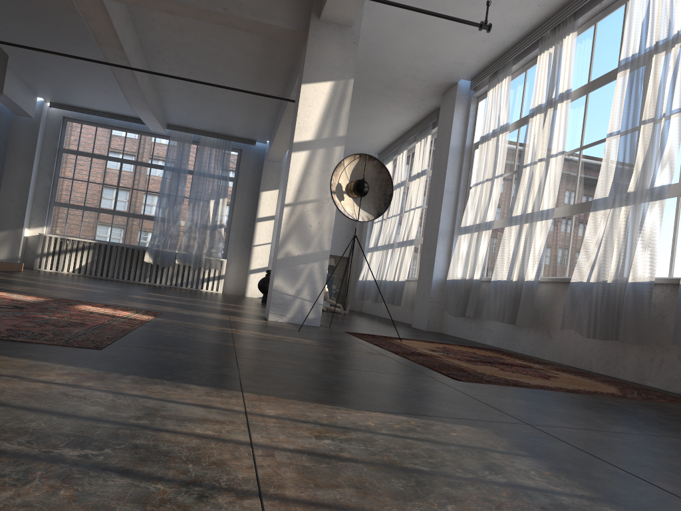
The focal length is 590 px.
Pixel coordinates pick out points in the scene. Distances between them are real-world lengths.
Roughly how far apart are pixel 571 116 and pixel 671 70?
1.70 m

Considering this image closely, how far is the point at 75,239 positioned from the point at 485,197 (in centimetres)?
1032

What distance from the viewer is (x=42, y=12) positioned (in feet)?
28.9

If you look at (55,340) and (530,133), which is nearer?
(55,340)

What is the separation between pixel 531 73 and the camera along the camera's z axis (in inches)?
303

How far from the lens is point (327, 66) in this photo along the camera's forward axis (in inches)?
265

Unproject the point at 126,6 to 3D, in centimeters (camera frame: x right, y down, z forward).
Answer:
(-334, -365, 823)

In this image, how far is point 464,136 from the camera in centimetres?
937

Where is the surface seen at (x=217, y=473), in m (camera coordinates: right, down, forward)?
(-0.31, 0.43, 1.24)

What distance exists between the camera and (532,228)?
6658mm

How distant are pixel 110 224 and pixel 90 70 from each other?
4.32 m

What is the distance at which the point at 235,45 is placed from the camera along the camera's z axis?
9.07m

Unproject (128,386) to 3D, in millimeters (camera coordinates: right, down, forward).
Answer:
(-809, 403, 2013)

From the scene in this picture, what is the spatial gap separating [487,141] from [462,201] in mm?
1127

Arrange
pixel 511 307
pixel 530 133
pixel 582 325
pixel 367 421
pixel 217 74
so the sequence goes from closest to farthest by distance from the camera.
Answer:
pixel 367 421 → pixel 582 325 → pixel 511 307 → pixel 530 133 → pixel 217 74

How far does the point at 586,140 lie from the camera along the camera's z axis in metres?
6.26

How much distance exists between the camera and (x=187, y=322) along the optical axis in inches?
193

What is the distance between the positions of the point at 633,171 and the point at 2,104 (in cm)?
1432

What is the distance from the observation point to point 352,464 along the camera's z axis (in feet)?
4.74

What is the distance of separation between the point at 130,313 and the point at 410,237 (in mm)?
6894

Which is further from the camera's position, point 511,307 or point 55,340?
point 511,307

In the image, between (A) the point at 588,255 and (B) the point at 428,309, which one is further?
(B) the point at 428,309

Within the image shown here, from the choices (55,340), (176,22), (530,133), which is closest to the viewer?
(55,340)
